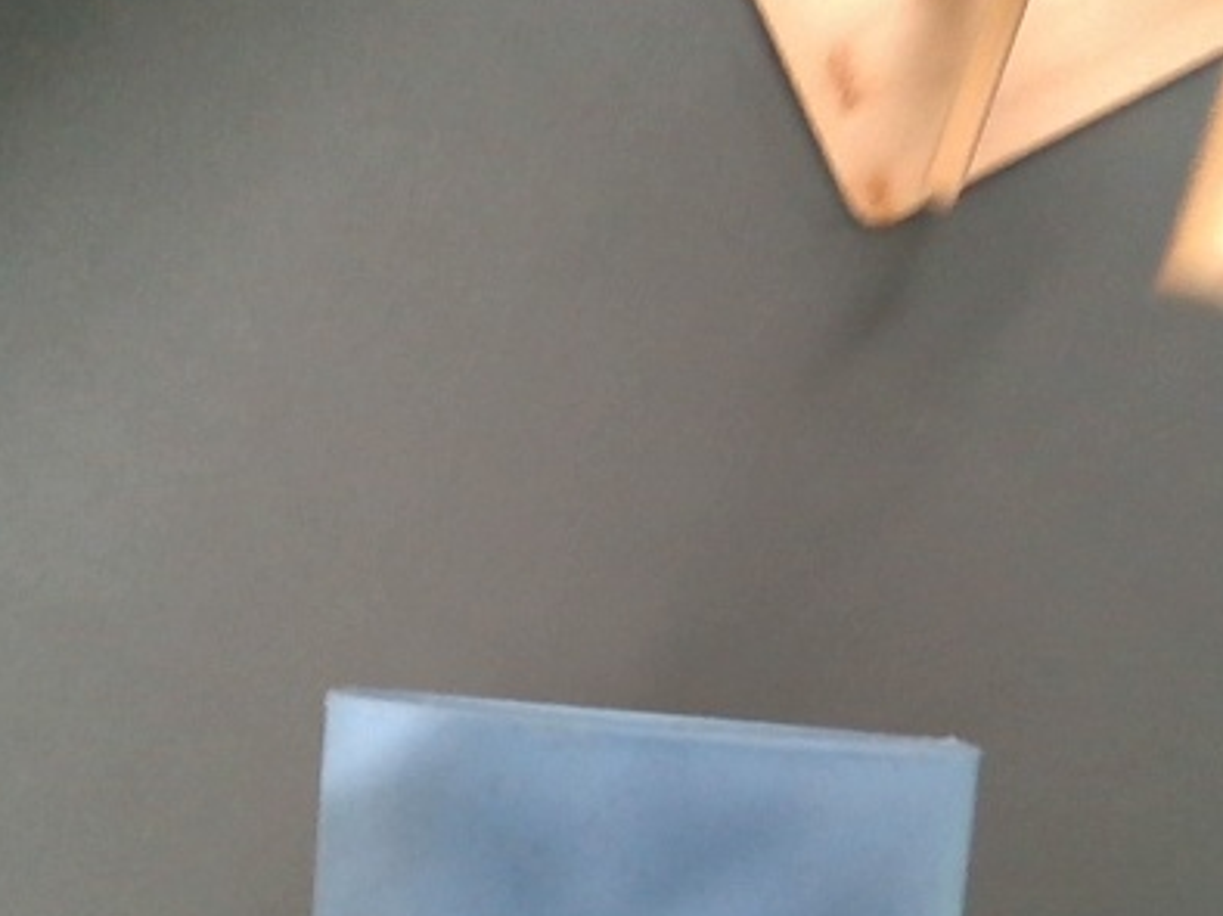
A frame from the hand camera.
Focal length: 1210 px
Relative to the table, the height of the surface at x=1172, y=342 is 0 millimeters.
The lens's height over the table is 485 millimeters.
